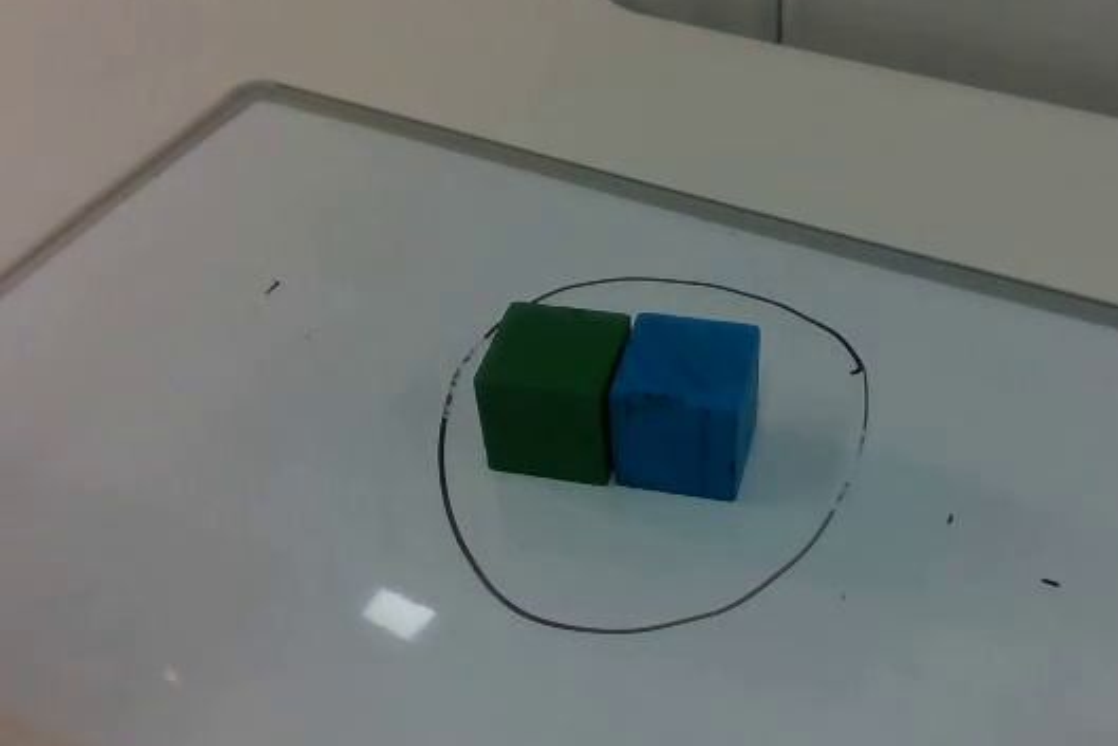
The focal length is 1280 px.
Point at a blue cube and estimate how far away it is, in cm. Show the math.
Pixel: (687, 377)
Endpoints: (671, 490), (695, 320)
Apparent span = √((695 - 671)² + (490 - 320)²) = 172 px
Real span ≈ 6.5 cm
Distance = focal length · real span / apparent span = 1280 · 6.5 / 172 = 48.4 cm
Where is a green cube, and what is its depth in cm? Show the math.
Pixel: (542, 379)
Endpoints: (536, 474), (558, 306)
Apparent span = √((558 - 536)² + (474 - 306)²) = 169 px
Real span ≈ 6.6 cm
Distance = focal length · real span / apparent span = 1280 · 6.6 / 169 = 50.0 cm
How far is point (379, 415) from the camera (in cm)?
54.3
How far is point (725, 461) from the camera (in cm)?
48.2
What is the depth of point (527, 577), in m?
0.479
